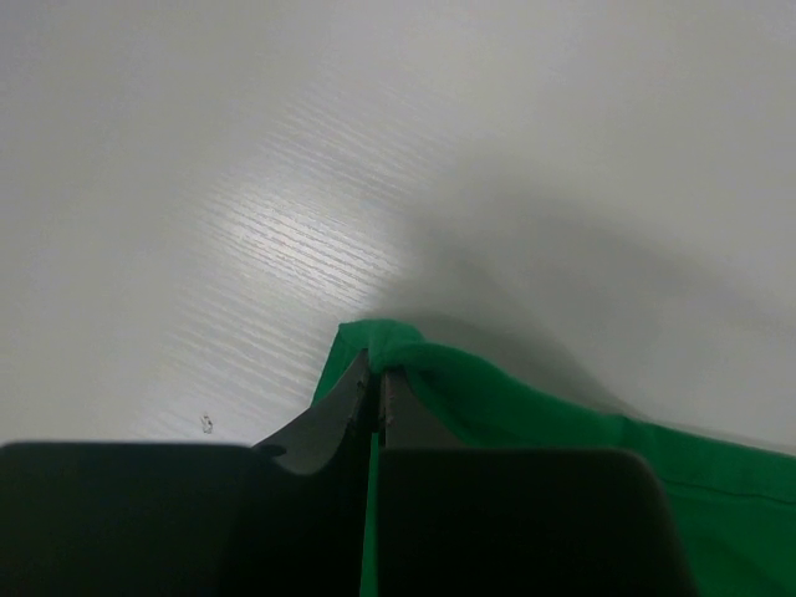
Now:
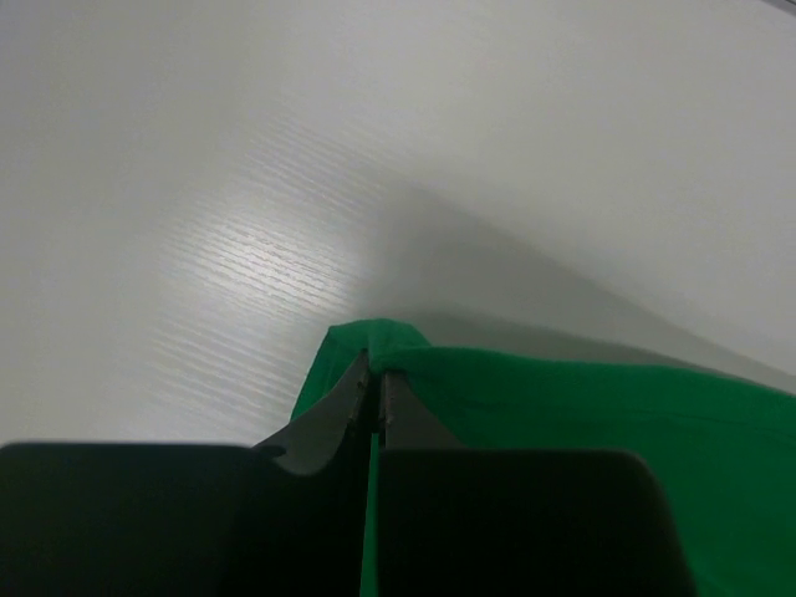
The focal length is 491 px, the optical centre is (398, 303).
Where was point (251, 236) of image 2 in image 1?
[272, 217]
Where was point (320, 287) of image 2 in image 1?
[347, 280]
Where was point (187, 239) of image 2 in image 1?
[202, 218]
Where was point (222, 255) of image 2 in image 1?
[239, 237]
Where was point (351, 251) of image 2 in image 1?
[381, 237]
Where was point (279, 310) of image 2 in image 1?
[298, 300]
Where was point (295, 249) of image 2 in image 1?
[319, 233]
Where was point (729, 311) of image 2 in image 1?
out of view
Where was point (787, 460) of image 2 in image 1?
out of view
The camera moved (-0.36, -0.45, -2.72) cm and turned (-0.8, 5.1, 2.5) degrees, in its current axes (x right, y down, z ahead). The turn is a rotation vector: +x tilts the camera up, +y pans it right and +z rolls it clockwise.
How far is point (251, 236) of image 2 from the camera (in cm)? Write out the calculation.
Match in image 1: (272, 217)
Lens distortion: small
With the camera's turn undone = (272, 217) rotated by (0.8, -5.1, -2.5) degrees = (220, 214)
Parallax in x = 220 - 251 = -31 px
Pixels from centre = 220 - 398 = -178 px
Depth = (focal length * move right - pixels from centre * move ahead) / parallax = (491 * (-0.36) - (-178) * (-2.72)) / (-31) = (-176.76 - 484.16) / (-31) = -660.92 / (-31) = 21.3 cm
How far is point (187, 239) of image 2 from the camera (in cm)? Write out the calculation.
Match in image 1: (202, 218)
Lens distortion: small
With the camera's turn undone = (202, 218) rotated by (0.8, -5.1, -2.5) degrees = (145, 217)
Parallax in x = 145 - 187 = -42 px
Pixels from centre = 145 - 398 = -253 px
Depth = (focal length * move right - pixels from centre * move ahead) / parallax = (491 * (-0.36) - (-253) * (-2.72)) / (-42) = (-176.76 - 688.16) / (-42) = -864.92 / (-42) = 20.6 cm
